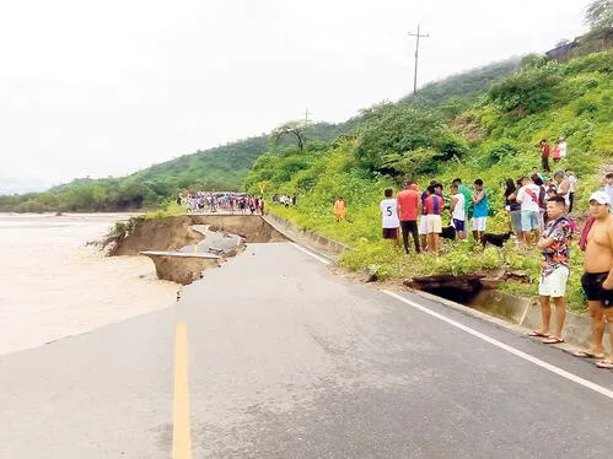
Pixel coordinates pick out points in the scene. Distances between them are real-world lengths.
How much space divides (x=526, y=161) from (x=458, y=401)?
21799mm

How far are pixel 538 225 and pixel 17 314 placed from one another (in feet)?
37.9

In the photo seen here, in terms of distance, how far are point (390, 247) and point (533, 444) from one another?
969 centimetres

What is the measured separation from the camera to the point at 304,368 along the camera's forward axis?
17.8 ft

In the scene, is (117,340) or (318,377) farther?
(117,340)

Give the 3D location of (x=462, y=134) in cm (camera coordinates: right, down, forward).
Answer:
(1049, -640, 3622)

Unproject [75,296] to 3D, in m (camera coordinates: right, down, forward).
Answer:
(-6.04, 1.75, 14.25)

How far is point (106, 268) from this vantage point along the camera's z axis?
23774 mm

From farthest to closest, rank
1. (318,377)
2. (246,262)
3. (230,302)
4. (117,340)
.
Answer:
(246,262)
(230,302)
(117,340)
(318,377)

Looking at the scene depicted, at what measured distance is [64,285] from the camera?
17257 mm

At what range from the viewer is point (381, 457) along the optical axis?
3.48 meters

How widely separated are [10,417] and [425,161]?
26817 millimetres

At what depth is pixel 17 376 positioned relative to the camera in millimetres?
5418

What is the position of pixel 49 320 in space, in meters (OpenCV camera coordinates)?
(-4.82, 1.72, 10.24)

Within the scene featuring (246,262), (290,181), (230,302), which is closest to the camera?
(230,302)

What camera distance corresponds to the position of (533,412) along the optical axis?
4251mm

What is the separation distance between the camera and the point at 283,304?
28.9 feet

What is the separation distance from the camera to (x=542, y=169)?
70.7 feet

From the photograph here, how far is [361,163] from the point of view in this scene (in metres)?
34.4

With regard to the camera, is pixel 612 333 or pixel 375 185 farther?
pixel 375 185

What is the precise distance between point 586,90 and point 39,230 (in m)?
55.2

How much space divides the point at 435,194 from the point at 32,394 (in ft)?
31.8

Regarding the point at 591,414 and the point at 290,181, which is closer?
the point at 591,414
